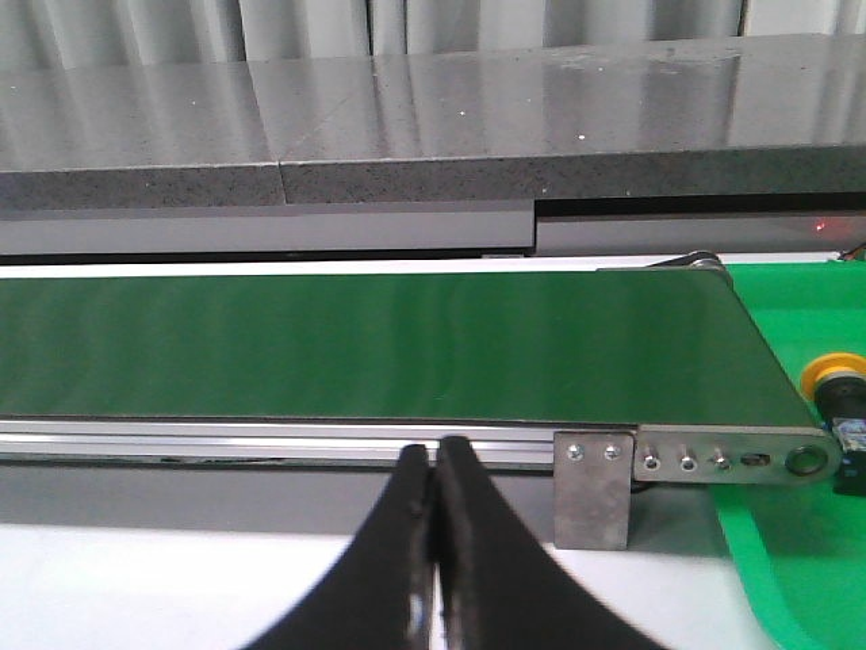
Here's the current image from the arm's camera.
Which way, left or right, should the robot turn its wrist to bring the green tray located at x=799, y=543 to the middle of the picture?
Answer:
Right.
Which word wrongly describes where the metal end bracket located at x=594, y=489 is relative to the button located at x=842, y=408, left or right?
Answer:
Right.
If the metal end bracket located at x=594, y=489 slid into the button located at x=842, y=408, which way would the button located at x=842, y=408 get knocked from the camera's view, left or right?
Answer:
Right.
